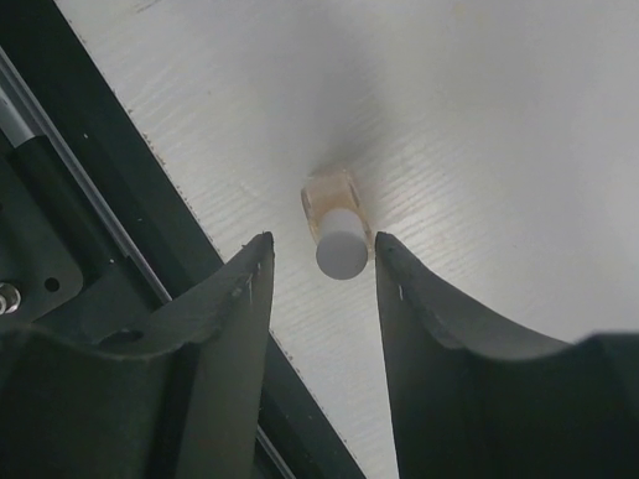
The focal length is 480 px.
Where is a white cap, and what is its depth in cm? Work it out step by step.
Position in the image: (342, 253)
Opposite edges: (318, 243), (365, 243)
Apparent size = 365 − 318 = 47 px
Real size ≈ 1.4 cm
Distance = focal length × real size / apparent size = 480 × 1.4 / 47 = 14.3 cm
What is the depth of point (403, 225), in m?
0.21
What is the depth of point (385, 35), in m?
0.20
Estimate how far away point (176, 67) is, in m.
0.20
